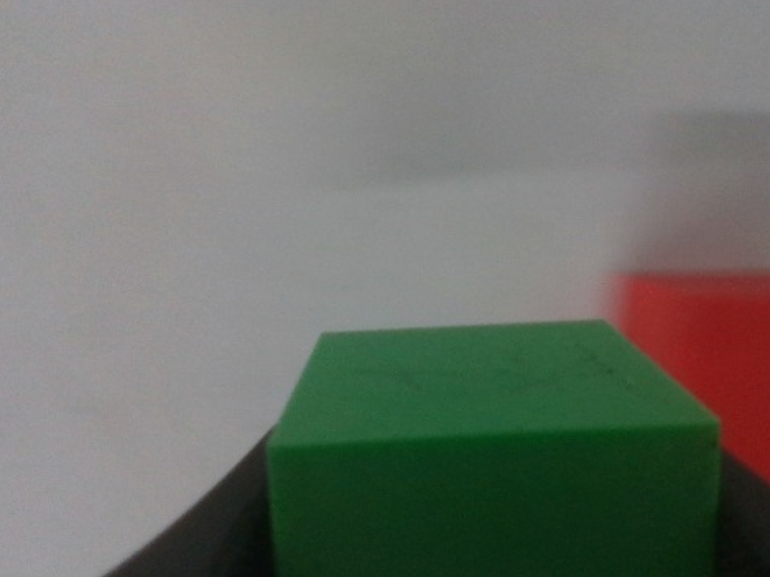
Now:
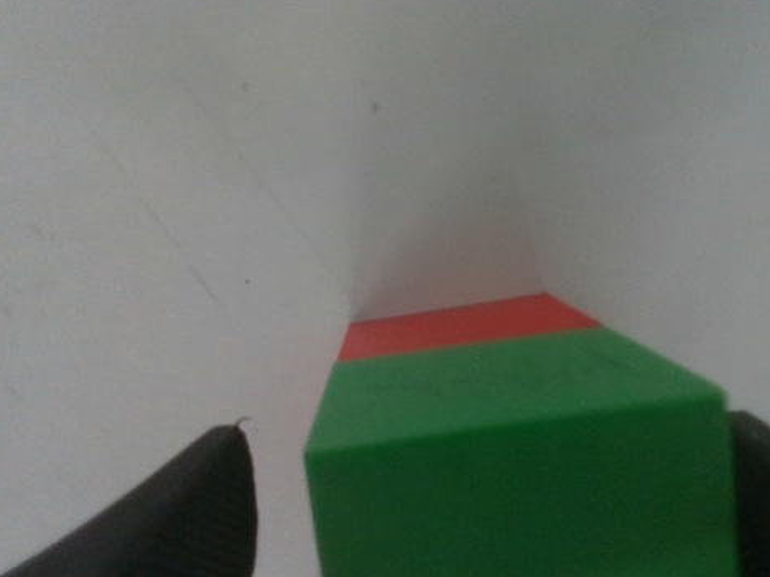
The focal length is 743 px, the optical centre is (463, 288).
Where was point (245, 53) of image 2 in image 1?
[575, 20]
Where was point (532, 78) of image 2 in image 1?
out of view
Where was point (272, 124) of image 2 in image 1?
[582, 83]
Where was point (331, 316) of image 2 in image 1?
[591, 251]
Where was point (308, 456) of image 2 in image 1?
moved
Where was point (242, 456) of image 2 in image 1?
on the gripper
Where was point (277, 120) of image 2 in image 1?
[587, 81]
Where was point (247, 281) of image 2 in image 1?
[531, 210]
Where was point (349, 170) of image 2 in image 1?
[634, 132]
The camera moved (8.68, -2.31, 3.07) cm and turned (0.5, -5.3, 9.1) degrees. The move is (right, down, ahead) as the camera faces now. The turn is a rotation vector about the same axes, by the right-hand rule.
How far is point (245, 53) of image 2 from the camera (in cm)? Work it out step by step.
Match in image 1: (575, 20)
Lens distortion: small
Without the rotation = (575, 20) rotated by (-0.5, 5.3, -9.1) degrees = (601, 3)
Parallax in x = 601 - 245 = 356 px
Pixels from centre = 601 - 463 = 138 px
Depth = (focal length * move right - pixels from centre * move ahead) / parallax = (743 * 8.68 - 138 * 3.07) / 356 = (6449.24 - 423.66) / 356 = 6025.58 / 356 = 16.9 cm
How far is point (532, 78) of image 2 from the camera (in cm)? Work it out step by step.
Match in image 1: out of view, so can't triangulate
Estimated depth: about 17.4 cm
